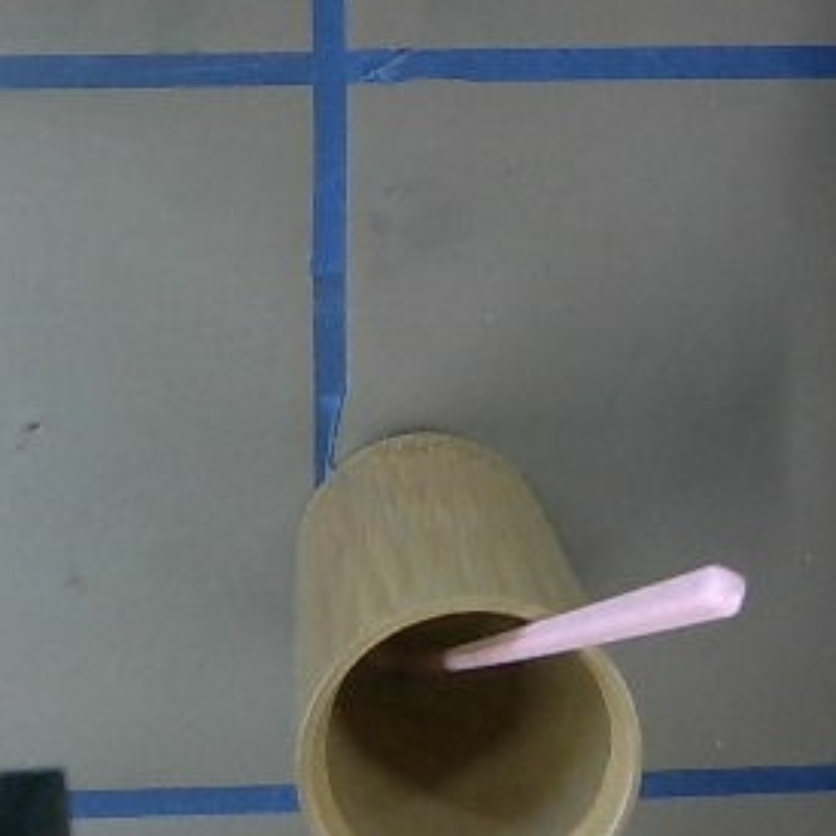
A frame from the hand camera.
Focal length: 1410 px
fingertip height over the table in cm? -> 28.4
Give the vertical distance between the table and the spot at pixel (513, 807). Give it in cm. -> 9.7
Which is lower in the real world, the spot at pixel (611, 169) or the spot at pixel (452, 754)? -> spot at pixel (611, 169)
